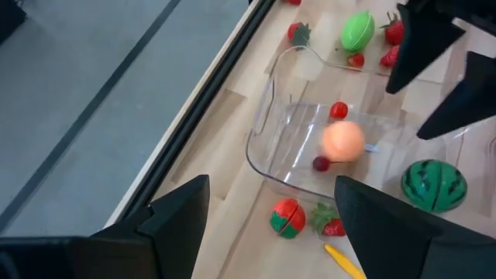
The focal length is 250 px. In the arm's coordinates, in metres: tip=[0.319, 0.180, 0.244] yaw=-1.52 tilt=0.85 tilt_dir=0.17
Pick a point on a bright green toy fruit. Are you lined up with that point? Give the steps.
Bright green toy fruit: at (358, 29)
Where the gripper would land if lowered straight down: (284, 245)
Gap right in the image ≈ 0.136 m
Gap up in the image ≈ 0.304 m
Image right, in the arm's axes = (cos(yaw), sin(yaw)) = (cos(-1.52), sin(-1.52)) = (0.051, -0.999)
Image up, in the arm's axes = (-sin(yaw), cos(yaw)) = (0.999, 0.051)
Move = gap right · image right + gap up · image up = 0.136 · (0.051, -0.999) + 0.304 · (0.999, 0.051) = (0.311, -0.120) m
New position = tip + move = (0.319, 0.180) + (0.311, -0.120) = (0.630, 0.060) m
Distance to move = √(0.311² + (-0.120)²) = 0.333 m
Lined up (within 0.02 m)? 0.333 ≥ 0.02, so no
